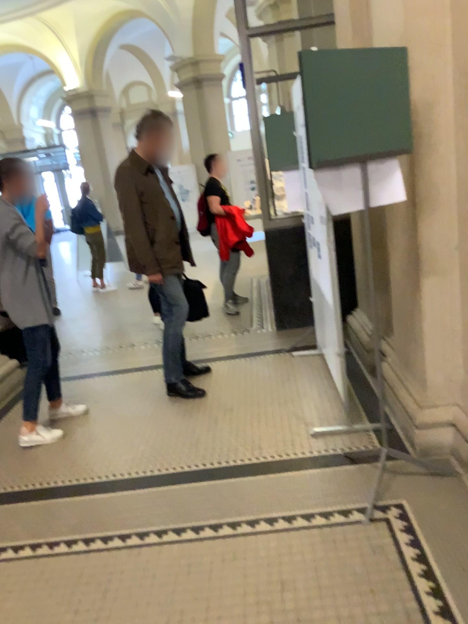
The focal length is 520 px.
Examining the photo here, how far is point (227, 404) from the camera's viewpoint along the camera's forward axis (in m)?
3.40

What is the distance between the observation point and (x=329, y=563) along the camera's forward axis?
192 centimetres

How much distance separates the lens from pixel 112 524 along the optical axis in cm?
232

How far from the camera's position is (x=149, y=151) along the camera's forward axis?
135 inches

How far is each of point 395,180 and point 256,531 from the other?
1.56 metres

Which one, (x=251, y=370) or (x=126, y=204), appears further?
(x=251, y=370)

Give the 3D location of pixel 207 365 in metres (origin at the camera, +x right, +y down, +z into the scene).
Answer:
(-0.22, 0.45, 4.17)

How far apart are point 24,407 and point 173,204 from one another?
1.65m

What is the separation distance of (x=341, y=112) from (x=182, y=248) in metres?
2.03

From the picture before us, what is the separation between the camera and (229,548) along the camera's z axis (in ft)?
6.77

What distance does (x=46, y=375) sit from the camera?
3.23 metres

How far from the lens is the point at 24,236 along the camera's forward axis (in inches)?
118

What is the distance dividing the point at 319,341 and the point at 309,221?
3.21 ft

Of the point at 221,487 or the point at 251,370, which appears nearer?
the point at 221,487

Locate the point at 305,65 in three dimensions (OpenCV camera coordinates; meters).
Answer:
(0.25, -0.88, 1.86)

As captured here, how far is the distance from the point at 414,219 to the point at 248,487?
1.47m

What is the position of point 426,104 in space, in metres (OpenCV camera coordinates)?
(0.81, -0.86, 2.17)

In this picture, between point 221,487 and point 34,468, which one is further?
point 34,468

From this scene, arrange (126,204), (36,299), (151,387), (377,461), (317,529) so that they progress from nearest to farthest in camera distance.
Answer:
(317,529)
(377,461)
(36,299)
(126,204)
(151,387)

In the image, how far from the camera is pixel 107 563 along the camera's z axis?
6.84 ft

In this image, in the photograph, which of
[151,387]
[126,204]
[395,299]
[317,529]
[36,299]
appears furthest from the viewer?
[151,387]

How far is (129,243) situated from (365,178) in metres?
1.88

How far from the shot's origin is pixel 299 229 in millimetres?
4414
